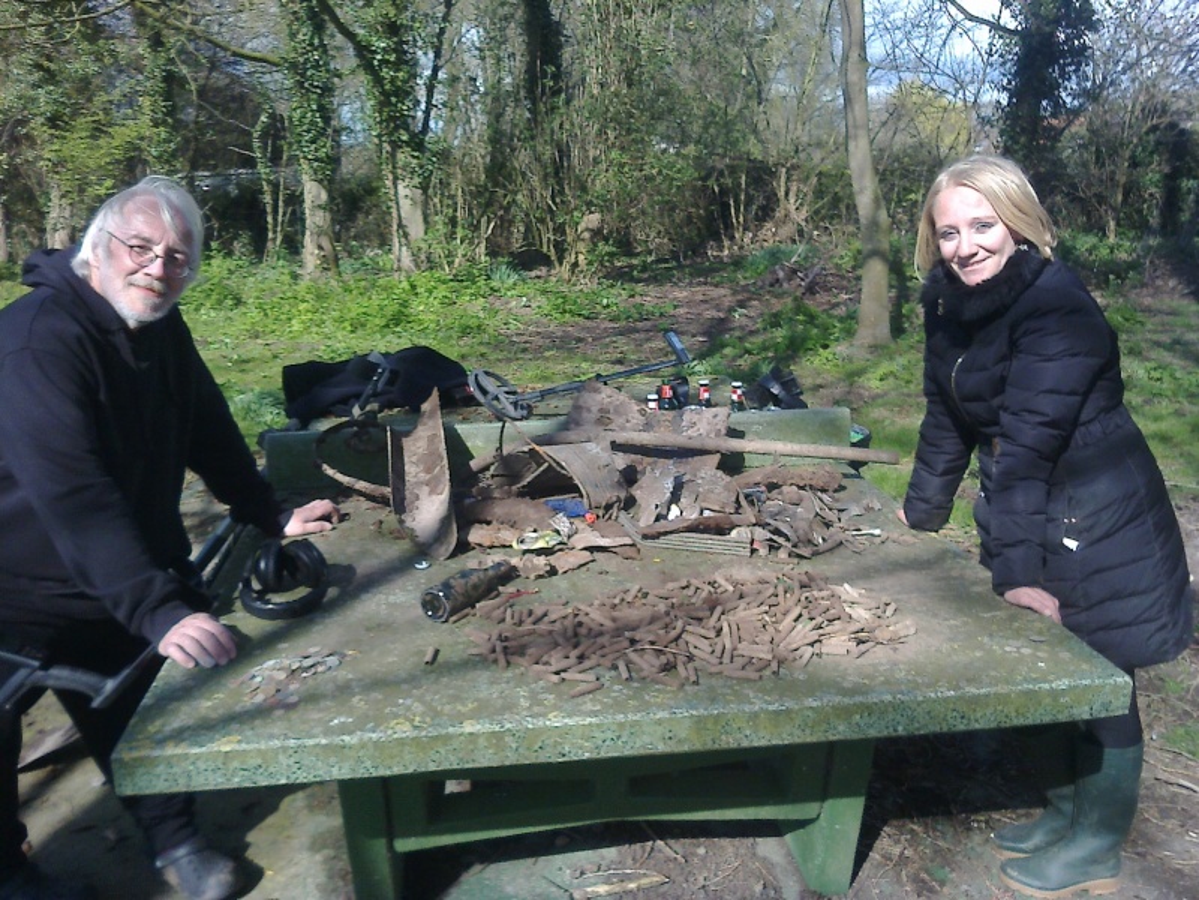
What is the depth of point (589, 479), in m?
2.717
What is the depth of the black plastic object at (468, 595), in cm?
216.6
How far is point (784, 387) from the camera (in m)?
3.555
